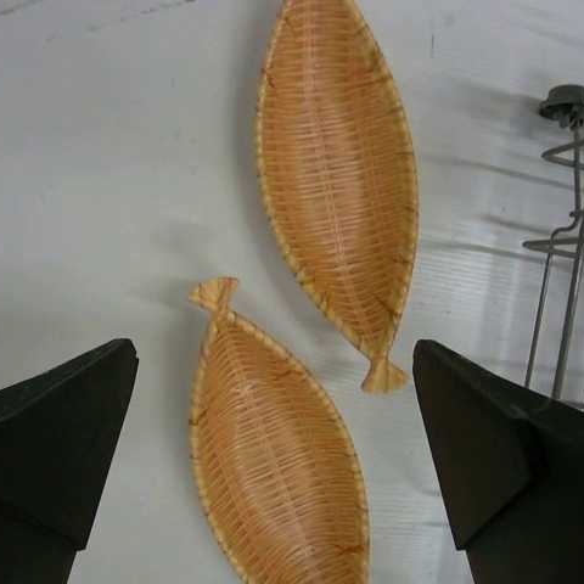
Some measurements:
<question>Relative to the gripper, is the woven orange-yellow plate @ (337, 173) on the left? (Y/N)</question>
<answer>N</answer>
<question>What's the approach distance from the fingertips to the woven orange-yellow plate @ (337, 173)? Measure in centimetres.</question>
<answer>around 19 centimetres</answer>
